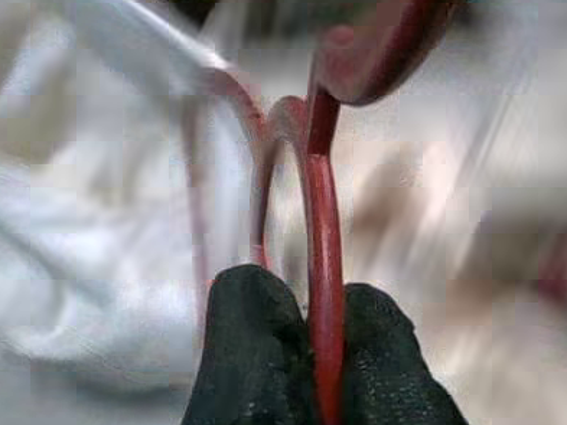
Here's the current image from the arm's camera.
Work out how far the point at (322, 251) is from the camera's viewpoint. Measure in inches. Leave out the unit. 3.0
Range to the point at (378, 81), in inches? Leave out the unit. 2.5
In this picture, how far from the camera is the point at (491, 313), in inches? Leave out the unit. 10.6
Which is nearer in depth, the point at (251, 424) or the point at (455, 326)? point at (251, 424)
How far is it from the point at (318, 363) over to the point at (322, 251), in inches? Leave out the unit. 0.6
